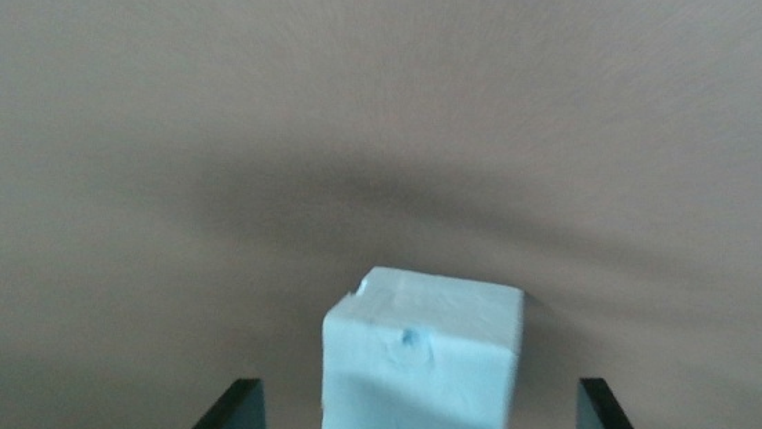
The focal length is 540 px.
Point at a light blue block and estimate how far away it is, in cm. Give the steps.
Location: (418, 345)
Edges: (323, 378), (510, 402)
Size in pixels = sqrt((510 - 323)^2 + (402 - 378)^2) = 189 px
True size: about 5.6 cm
Depth = focal length * true size / size in pixels = 540 * 5.6 / 189 = 16.0 cm
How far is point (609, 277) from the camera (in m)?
0.213
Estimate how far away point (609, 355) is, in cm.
21.9
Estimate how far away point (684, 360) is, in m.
0.215
